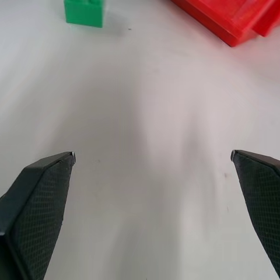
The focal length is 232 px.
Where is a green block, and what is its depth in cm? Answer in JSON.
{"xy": [84, 11], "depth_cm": 19.4}
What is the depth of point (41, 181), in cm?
7.0
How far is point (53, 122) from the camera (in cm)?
15.1
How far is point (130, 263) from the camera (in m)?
0.115
